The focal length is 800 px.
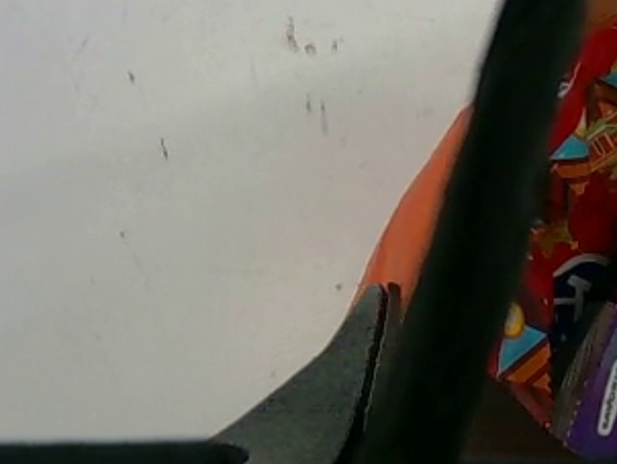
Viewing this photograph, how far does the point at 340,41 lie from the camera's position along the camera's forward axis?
1.446 ft

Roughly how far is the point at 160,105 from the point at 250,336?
0.462 ft

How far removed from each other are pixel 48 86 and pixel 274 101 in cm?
13.7

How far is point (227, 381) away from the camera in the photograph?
0.427 metres

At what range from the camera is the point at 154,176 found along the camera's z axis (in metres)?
0.458

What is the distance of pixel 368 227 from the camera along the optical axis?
419mm

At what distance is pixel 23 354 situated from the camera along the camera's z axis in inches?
18.17

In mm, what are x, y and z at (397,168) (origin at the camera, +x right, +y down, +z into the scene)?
(47, -34, 420)

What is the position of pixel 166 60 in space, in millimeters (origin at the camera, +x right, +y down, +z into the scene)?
(-79, -98, 468)

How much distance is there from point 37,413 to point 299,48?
0.791ft

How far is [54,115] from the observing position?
0.481 m

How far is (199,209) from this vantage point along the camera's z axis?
447 mm

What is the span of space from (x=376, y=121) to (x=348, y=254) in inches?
2.87

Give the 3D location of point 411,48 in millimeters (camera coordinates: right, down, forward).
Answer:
(56, -100, 428)

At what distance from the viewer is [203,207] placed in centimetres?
44.7

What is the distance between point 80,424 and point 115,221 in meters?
0.108

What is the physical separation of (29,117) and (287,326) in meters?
0.197

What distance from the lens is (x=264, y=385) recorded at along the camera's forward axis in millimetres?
421
